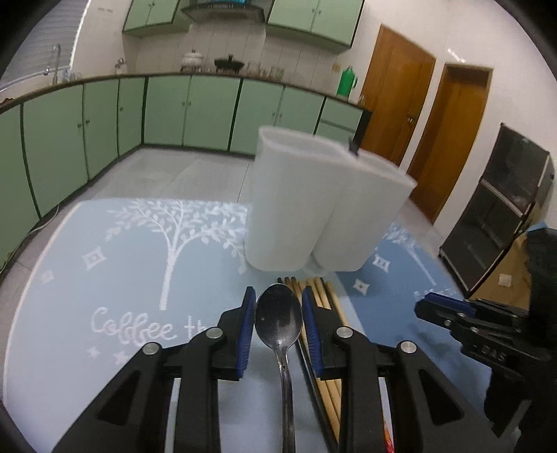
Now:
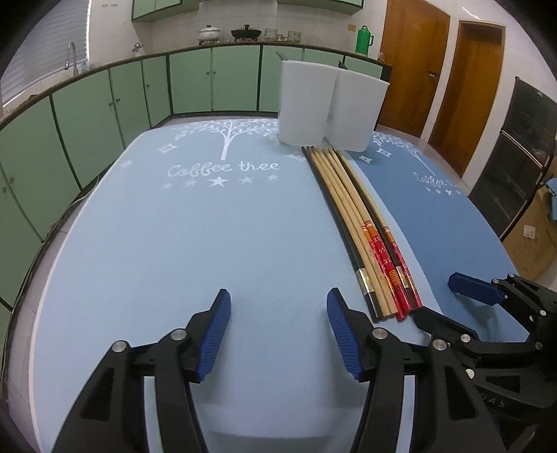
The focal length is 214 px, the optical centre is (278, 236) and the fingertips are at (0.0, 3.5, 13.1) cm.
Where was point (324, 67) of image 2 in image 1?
[329, 161]
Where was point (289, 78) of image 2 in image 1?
[274, 167]
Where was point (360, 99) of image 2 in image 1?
[373, 211]
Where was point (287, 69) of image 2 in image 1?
[271, 155]
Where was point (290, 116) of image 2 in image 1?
[268, 230]
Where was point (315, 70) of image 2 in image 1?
[316, 165]
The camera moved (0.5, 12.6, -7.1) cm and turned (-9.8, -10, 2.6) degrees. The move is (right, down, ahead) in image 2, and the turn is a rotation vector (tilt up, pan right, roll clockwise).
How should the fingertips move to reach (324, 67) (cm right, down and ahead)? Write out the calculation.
Same point in image 1: (329, 161)
Lens distortion: too large to triangulate
Depth by eye ≈ 19.1 cm
Right of the camera ≈ 5.5 cm
Down from the camera ≈ -20.3 cm
From the fingertips = (right, down, depth) - fingertips = (5.5, -20.3, 19.1) - (0.0, 3.5, 13.1) = (5.5, -23.8, 6.0) cm
If I closed now, would that point be between the fingertips? no
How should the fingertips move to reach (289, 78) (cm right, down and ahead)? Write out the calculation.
Same point in image 1: (274, 167)
Lens distortion: too large to triangulate
Depth by eye ≈ 20.9 cm
Right of the camera ≈ 1.3 cm
Down from the camera ≈ -19.4 cm
From the fingertips = (right, down, depth) - fingertips = (1.3, -19.4, 20.9) - (0.0, 3.5, 13.1) = (1.3, -22.9, 7.8) cm
If I closed now, would that point be between the fingertips? no
